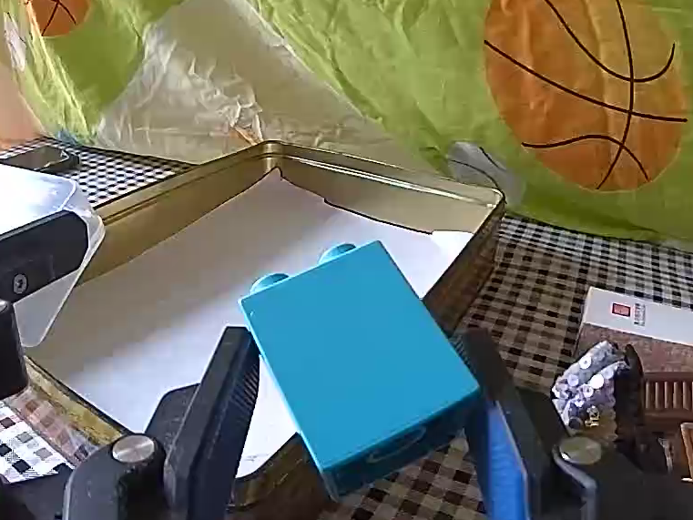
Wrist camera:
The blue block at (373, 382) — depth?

9.4cm

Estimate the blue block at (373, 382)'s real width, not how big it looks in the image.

3.1cm

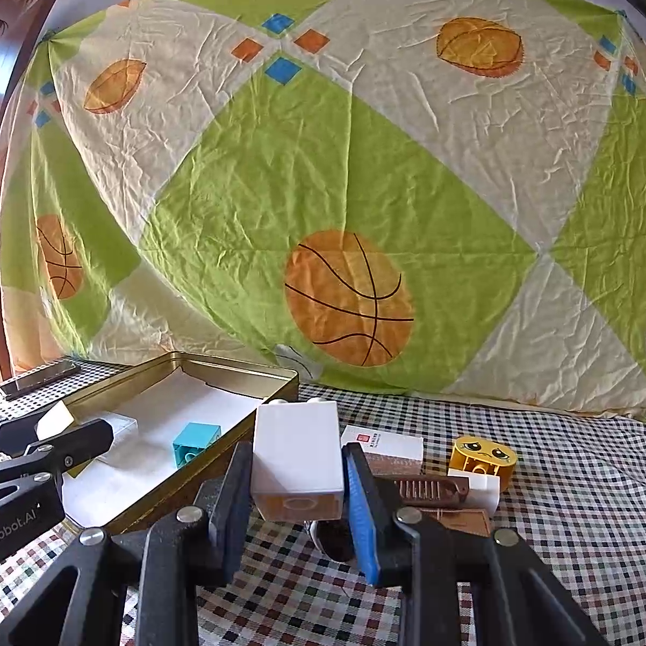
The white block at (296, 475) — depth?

10.7cm

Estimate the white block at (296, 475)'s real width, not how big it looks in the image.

3.1cm

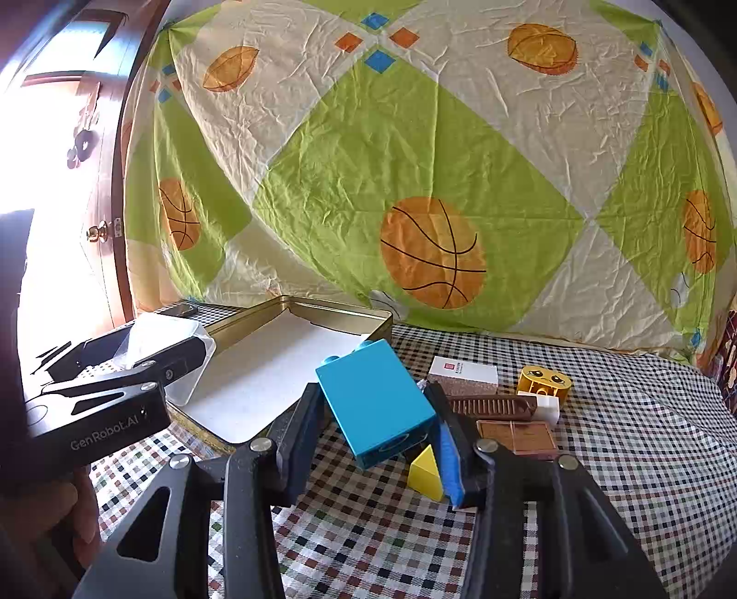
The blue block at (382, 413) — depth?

9.3cm

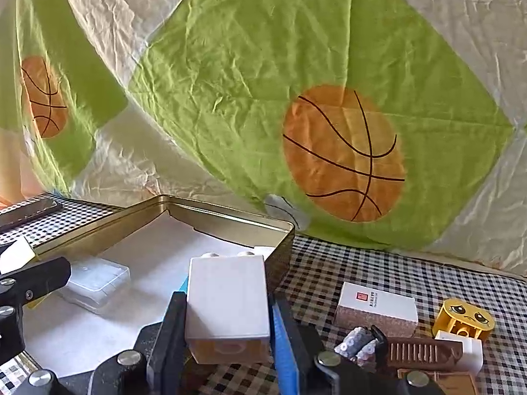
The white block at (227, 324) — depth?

10.7cm

